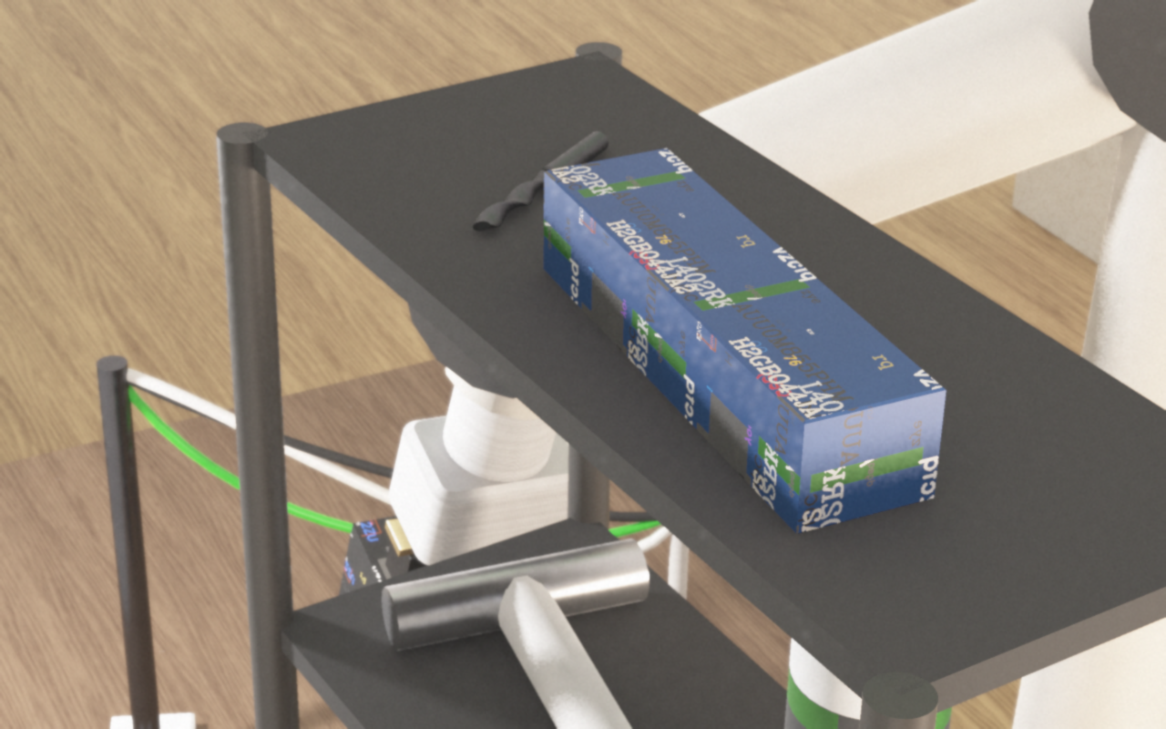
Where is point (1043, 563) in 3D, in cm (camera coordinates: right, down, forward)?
(12.8, 5.5, 65.5)

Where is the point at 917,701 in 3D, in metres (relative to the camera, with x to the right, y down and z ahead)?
(0.085, 0.086, 0.602)

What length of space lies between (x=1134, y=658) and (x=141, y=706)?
0.758 metres

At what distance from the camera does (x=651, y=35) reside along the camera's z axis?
4.856m

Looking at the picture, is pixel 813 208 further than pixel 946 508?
Yes

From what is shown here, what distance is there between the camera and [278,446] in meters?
0.953

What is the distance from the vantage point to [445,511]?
1.166 meters

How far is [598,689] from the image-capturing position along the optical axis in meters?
0.926

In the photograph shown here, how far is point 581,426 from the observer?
2.347ft

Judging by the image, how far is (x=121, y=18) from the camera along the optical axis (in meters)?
4.885

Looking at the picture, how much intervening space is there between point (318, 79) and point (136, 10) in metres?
0.536

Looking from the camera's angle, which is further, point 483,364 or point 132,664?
point 132,664

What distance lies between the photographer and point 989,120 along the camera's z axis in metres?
0.956

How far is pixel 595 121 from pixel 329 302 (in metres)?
2.980

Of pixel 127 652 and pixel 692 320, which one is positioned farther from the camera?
pixel 127 652

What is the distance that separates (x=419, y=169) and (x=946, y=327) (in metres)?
0.210

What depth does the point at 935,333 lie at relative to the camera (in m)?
0.766
